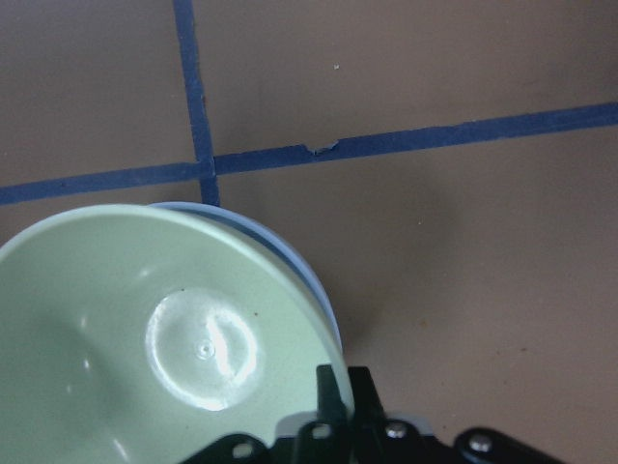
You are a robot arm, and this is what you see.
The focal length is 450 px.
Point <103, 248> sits 0.189 m from the camera.
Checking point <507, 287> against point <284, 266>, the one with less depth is point <284, 266>.
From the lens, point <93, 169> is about 0.249 m away.
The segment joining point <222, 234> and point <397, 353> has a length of 0.125 m.
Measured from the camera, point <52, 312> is 0.196 m away.
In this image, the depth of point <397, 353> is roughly 0.236 m.
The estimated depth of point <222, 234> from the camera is 0.160 m.
